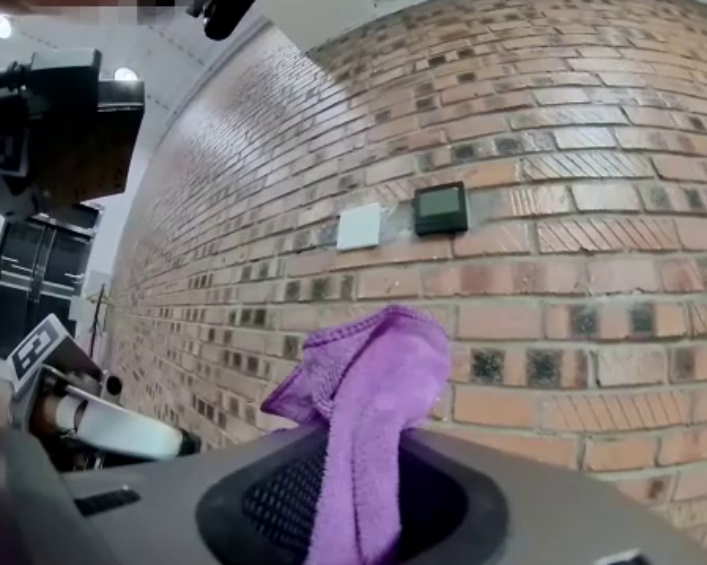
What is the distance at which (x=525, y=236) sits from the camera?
0.304 m

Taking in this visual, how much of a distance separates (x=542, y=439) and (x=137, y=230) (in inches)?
140.44

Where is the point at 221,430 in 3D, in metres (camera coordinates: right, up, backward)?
(-0.390, -0.426, -0.566)

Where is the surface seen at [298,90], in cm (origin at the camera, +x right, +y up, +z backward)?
(-21.9, 77.3, -81.1)

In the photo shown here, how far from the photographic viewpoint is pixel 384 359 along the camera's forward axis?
99 mm

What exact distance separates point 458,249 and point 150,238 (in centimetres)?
225.8

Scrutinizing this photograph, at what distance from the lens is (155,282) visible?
1228 millimetres

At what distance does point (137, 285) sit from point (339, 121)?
2.037 m

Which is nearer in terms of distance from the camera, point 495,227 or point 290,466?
point 290,466

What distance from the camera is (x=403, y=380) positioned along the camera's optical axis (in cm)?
9.6

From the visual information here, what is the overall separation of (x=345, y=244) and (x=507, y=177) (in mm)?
315

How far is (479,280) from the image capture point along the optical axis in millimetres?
326

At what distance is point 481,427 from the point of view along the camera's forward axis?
10.64 inches

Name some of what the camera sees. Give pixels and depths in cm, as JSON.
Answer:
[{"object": "white switch plate", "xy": [358, 227], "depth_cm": 46.3}, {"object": "dark control panel", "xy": [441, 208], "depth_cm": 37.4}]

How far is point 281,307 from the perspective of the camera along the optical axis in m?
0.535

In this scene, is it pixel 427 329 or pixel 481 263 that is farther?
pixel 481 263

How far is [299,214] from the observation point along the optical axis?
0.580 m

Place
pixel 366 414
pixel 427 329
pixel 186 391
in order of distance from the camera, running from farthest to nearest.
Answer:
pixel 186 391, pixel 427 329, pixel 366 414
